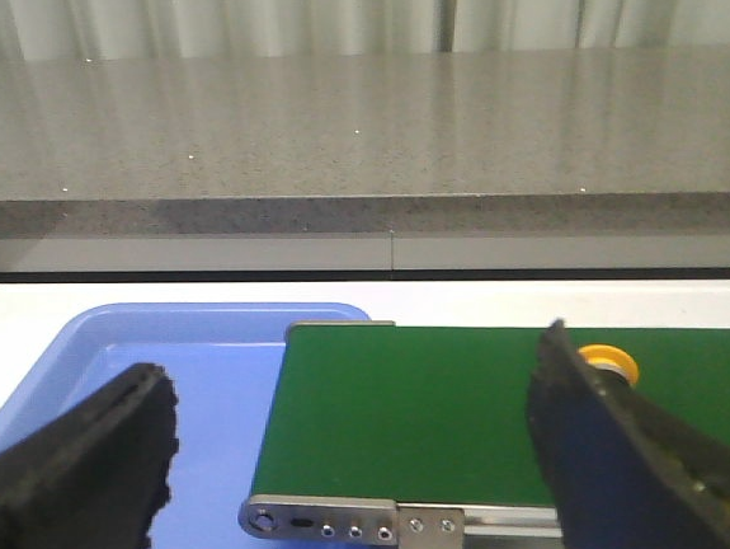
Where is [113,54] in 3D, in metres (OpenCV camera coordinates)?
(-0.424, -0.372, 1.046)

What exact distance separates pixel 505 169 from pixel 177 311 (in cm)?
34.4

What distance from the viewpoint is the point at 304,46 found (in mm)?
1041

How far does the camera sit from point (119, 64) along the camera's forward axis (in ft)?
3.353

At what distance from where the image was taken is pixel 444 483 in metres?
0.336

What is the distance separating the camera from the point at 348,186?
0.601 metres

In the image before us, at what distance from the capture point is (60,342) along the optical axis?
0.499 meters

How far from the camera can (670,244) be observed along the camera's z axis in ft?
1.966

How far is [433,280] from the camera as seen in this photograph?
2.093 ft

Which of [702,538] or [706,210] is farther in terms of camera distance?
[706,210]

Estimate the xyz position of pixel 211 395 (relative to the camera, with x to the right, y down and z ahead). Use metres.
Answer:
(-0.119, 0.093, 0.485)

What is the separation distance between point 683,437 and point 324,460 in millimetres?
283

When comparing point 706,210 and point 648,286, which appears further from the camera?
point 648,286

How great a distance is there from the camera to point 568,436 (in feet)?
0.339

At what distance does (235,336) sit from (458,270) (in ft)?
0.762

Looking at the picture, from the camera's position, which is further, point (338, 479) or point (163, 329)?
point (163, 329)

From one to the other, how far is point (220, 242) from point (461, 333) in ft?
0.915

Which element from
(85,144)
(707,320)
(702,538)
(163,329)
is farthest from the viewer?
(85,144)

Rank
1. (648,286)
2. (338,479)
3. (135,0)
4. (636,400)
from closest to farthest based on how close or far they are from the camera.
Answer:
1. (636,400)
2. (338,479)
3. (648,286)
4. (135,0)

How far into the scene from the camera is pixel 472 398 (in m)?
0.388

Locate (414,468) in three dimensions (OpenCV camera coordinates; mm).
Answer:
(27, 105, 344)

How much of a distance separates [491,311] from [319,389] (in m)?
0.243
